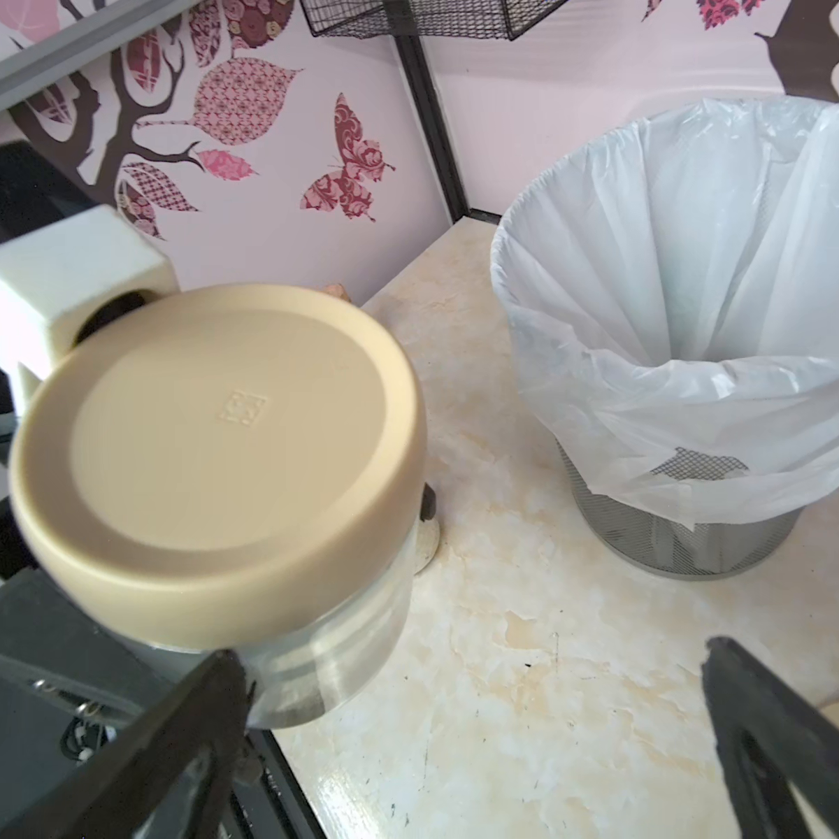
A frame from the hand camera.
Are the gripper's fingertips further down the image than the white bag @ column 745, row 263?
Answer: Yep.
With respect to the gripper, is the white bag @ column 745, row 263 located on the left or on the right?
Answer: That's right.
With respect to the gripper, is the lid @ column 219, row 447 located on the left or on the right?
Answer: That's left.
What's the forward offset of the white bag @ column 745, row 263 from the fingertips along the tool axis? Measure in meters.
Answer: 0.335 m from the fingertips.
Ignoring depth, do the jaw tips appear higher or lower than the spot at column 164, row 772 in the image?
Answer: In the image, the jaw tips appear higher than the spot at column 164, row 772.
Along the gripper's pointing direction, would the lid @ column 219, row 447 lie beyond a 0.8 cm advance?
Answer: Yep.
